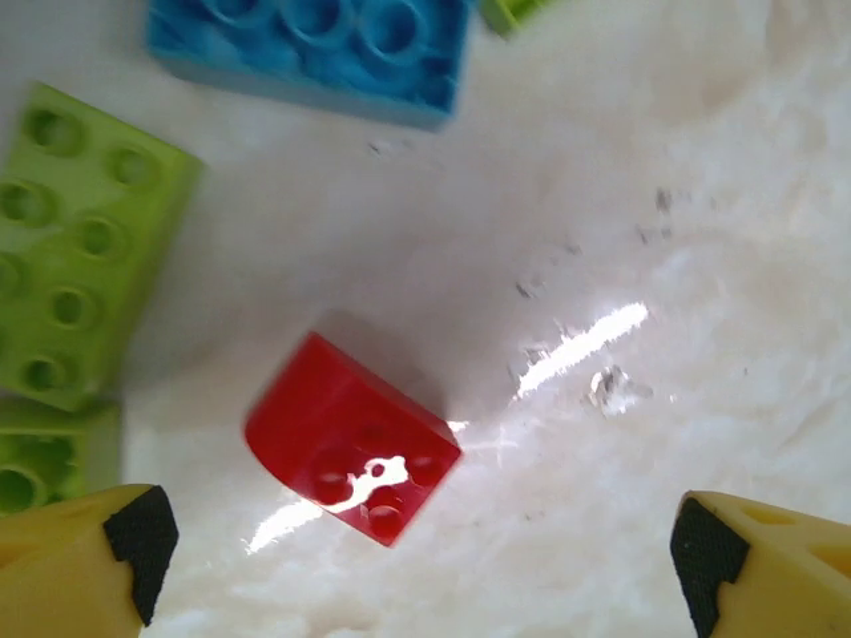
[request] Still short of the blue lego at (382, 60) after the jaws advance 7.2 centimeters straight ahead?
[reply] nope
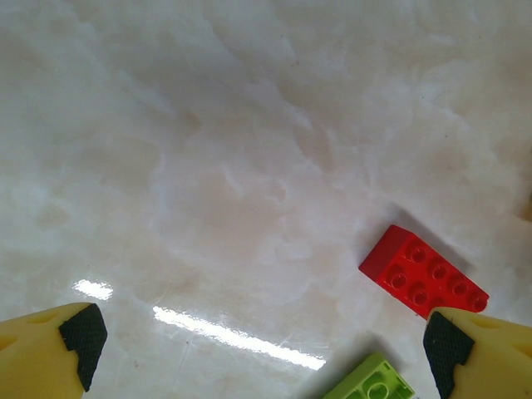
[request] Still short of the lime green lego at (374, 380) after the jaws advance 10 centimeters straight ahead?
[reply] nope
